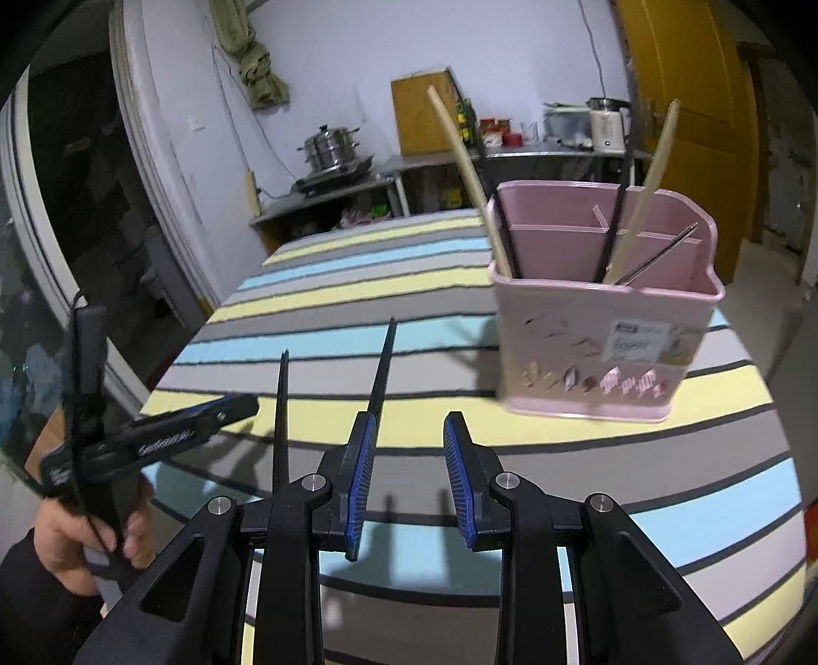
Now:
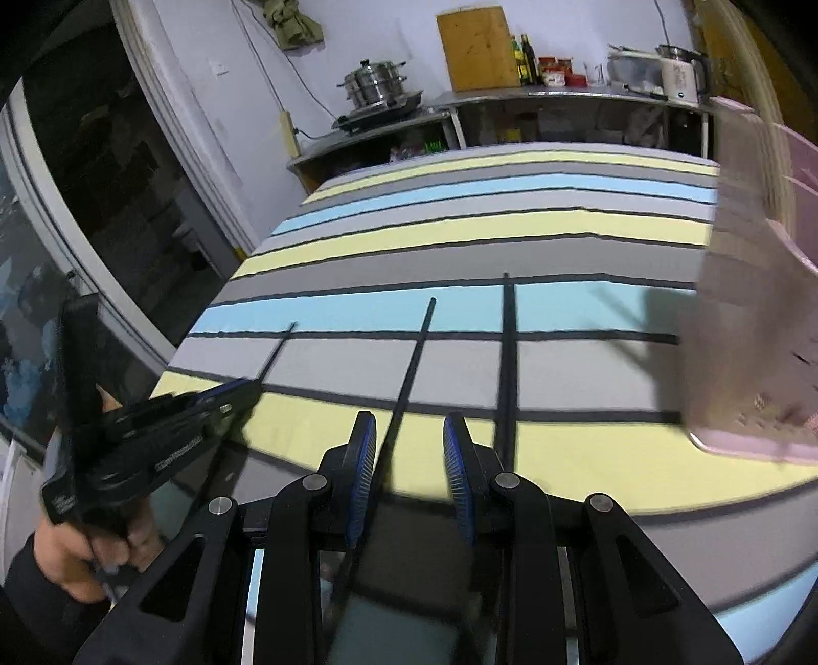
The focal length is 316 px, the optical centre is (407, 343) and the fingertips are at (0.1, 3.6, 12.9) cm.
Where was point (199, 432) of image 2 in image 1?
[189, 426]
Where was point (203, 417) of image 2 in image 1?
[195, 415]
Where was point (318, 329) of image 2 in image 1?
[290, 355]
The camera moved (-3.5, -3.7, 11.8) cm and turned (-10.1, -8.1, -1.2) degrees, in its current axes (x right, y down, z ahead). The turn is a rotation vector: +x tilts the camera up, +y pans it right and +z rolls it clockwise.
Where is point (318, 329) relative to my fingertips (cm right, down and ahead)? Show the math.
Match in image 1: (290, 355)
Lens distortion: too large to triangulate
Estimated depth ≈ 24.4 cm
Right of the camera ≈ -7.1 cm
Down from the camera ≈ -1.2 cm
From the fingertips = (right, down, depth) − fingertips = (-7.1, -1.2, 24.4) − (0.1, 3.6, 12.9) = (-7.2, -4.8, 11.5) cm
If I closed now, would that point be between the fingertips? no
